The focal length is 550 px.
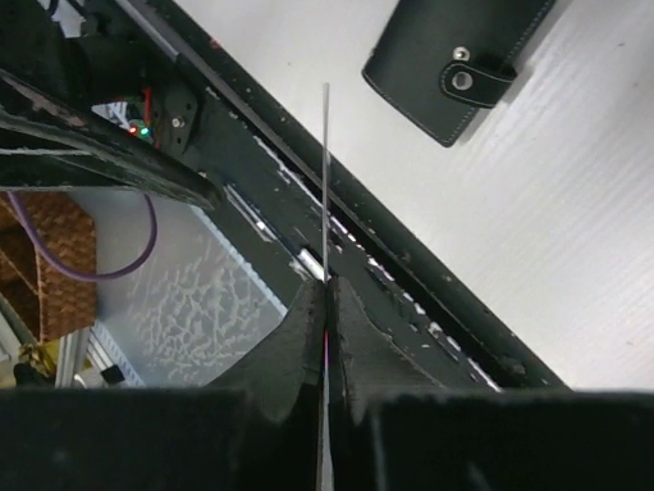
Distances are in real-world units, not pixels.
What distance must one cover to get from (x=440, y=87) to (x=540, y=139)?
0.064 meters

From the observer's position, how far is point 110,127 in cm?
13.8

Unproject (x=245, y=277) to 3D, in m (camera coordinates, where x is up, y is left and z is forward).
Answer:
(-0.030, 0.079, 0.535)

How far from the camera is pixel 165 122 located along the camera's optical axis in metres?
0.529

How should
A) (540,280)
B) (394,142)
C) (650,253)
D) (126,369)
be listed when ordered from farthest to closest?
(126,369) > (394,142) > (540,280) > (650,253)

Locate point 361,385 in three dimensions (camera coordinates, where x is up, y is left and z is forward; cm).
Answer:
(-1.9, -0.5, 7.7)

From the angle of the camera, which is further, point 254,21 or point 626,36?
point 254,21

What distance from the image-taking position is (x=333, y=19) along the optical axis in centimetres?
37.4

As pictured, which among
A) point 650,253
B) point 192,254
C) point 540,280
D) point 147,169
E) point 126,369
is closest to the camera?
point 147,169

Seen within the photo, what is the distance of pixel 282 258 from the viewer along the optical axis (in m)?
0.488

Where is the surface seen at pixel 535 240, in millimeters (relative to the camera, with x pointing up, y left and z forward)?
(3, -125, 330)

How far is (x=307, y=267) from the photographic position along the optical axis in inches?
18.55

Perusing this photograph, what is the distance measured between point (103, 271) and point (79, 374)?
10.23 inches

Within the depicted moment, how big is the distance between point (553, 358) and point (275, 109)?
27.4cm

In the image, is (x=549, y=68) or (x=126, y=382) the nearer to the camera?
(x=549, y=68)

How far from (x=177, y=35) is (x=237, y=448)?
0.513 m

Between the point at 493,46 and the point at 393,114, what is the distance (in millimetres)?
89

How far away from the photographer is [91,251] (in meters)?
0.729

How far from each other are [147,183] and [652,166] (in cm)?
24.6

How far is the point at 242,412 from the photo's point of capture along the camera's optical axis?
0.124 feet

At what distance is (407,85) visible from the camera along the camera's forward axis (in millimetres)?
334

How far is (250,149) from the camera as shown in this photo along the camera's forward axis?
0.474 meters

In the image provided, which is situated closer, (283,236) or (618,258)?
(618,258)
